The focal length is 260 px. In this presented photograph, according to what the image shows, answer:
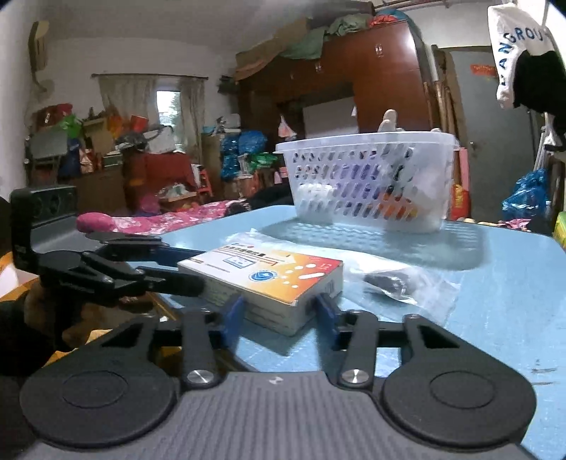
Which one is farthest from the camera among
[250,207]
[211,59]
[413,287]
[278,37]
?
[211,59]

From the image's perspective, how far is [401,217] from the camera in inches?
12.70

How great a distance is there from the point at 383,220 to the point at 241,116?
3.881 m

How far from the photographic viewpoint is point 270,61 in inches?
118.88

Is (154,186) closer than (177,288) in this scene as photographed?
No

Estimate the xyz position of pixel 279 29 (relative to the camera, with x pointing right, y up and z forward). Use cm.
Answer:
(-1.1, 283.6, 278.1)

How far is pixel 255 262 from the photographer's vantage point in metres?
0.197

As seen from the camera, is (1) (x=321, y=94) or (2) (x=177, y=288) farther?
(1) (x=321, y=94)

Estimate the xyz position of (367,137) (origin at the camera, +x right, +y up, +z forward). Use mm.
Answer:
(110, 126, 304)

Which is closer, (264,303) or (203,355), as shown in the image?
(203,355)

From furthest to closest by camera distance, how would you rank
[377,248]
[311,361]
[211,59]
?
[211,59] → [377,248] → [311,361]

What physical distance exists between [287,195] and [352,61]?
1.887m

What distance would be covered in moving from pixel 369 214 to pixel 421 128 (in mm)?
2310

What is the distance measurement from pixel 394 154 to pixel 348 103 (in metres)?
3.219

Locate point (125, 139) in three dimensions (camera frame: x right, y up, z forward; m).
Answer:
(-1.868, 1.175, 2.637)

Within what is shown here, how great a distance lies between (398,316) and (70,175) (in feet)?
10.214

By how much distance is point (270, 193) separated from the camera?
5.690ft

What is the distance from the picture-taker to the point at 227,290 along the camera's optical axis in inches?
6.23

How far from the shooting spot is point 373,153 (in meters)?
0.313

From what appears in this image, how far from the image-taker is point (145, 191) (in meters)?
2.816

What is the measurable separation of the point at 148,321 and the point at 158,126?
11.666 feet

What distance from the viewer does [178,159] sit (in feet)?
10.170

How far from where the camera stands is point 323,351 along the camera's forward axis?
0.126m
